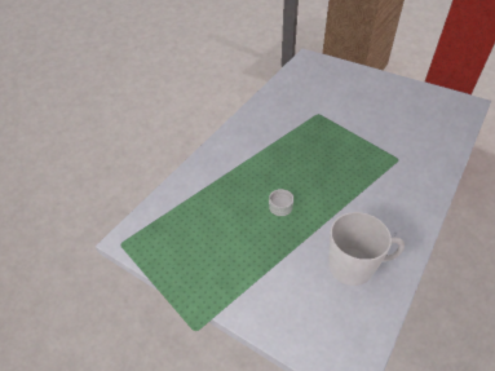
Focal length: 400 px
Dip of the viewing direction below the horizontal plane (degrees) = 47°
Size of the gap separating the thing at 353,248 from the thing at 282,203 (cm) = 12.1 cm
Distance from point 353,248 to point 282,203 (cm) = 17.2 cm
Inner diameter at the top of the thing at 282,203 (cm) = 4.5 cm
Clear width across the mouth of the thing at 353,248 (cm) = 9.5 cm
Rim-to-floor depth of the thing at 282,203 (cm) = 2.1 cm
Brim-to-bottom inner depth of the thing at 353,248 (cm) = 9.4 cm
